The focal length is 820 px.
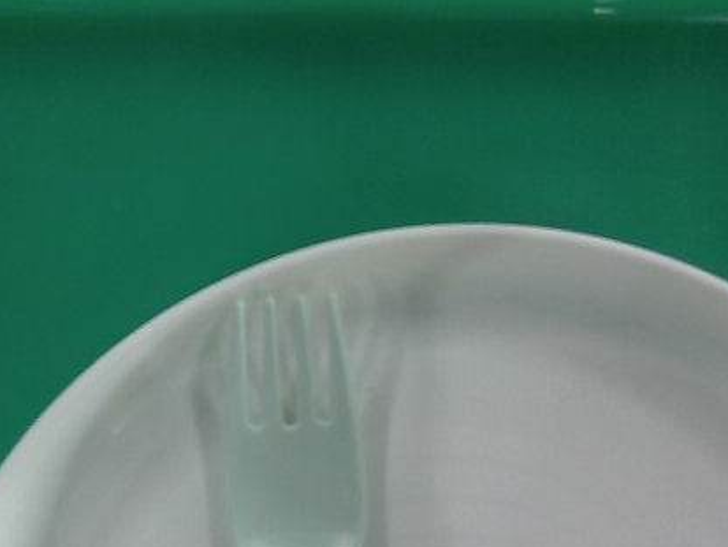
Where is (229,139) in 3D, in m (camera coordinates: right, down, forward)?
(-0.025, -0.025, 0.154)

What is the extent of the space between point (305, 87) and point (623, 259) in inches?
2.58

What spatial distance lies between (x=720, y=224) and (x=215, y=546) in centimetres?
11.2

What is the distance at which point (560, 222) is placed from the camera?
159 mm

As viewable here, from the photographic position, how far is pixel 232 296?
147mm

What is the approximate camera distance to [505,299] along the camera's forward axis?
0.152 m

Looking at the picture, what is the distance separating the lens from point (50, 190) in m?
0.151

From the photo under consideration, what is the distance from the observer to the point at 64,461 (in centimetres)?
14.5

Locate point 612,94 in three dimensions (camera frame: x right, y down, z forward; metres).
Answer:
(0.046, -0.034, 0.159)

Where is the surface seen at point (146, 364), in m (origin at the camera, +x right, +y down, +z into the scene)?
(-0.040, 0.017, 0.147)

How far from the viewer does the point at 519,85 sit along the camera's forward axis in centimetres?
15.8

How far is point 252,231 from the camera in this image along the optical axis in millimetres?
154

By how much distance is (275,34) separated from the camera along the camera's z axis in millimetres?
154

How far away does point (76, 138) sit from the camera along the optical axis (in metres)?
0.152

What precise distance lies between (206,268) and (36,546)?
0.198ft

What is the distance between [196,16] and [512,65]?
60 mm

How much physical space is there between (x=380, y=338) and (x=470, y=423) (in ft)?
0.076
